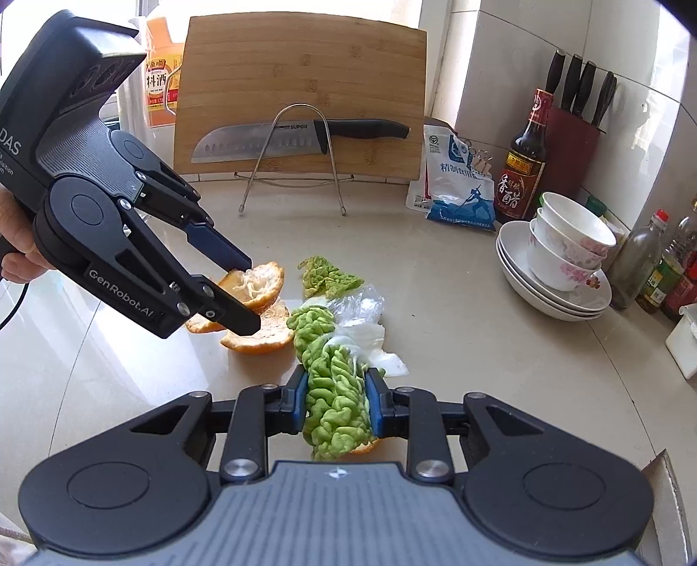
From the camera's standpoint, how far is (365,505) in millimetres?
44

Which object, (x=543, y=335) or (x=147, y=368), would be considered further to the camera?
(x=543, y=335)

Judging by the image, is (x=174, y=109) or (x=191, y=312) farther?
(x=174, y=109)

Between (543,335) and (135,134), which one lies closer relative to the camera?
(543,335)

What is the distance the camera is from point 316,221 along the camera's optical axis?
426 mm

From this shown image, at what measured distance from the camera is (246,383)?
24.5 centimetres

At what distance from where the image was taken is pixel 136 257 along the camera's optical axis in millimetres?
118

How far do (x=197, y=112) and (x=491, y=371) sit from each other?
18.50 inches

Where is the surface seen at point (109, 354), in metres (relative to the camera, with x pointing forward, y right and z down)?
(0.242, -0.211, 0.051)

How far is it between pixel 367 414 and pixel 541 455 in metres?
0.07

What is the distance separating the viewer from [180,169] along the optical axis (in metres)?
0.38

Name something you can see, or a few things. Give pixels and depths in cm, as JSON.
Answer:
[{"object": "crinkled green cabbage leaf", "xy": [335, 392], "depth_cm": 12.0}, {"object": "santoku knife", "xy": [296, 137], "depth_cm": 38.7}]

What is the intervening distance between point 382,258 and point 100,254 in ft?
1.04

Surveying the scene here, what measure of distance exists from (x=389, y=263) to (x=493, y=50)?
42.3 centimetres

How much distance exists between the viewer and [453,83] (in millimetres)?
453

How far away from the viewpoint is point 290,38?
33.5 cm

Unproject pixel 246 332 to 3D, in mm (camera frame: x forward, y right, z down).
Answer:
(186, -54, 20)

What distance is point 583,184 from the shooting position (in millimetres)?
448
